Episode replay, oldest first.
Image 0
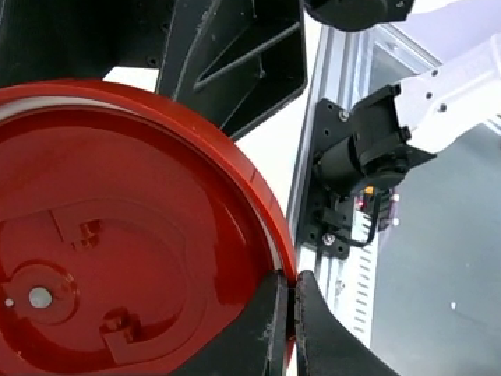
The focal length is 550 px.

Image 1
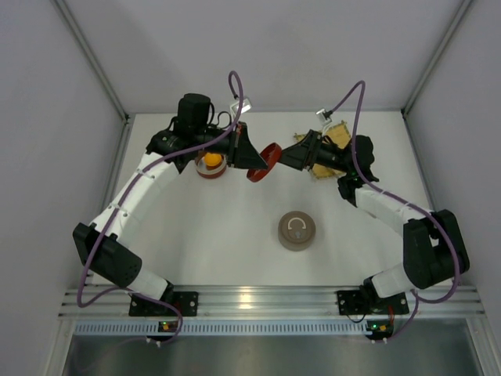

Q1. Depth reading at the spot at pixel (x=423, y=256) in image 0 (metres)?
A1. 0.700 m.

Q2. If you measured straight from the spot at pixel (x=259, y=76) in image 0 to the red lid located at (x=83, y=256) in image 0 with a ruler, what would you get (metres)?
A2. 0.086 m.

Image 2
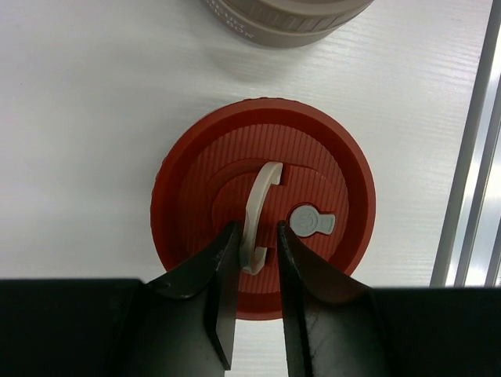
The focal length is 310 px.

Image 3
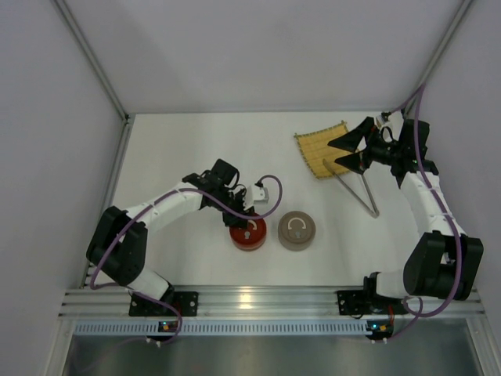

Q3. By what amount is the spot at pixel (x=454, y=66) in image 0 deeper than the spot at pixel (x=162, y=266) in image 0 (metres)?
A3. 0.327 m.

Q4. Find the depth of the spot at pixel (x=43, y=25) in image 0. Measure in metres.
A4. 0.187 m.

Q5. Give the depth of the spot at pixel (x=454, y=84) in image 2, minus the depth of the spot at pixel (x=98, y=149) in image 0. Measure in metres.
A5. 0.079 m.

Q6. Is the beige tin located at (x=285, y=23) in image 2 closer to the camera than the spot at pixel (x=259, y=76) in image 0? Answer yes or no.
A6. Yes.

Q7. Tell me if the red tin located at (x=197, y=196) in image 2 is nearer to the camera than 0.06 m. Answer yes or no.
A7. No.

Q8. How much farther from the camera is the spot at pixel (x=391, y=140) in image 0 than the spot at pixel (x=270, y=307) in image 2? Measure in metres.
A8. 0.358 m.

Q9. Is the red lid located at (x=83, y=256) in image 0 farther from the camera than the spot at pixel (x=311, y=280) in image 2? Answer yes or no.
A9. Yes.

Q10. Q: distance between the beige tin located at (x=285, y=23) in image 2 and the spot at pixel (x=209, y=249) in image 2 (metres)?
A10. 0.112 m.

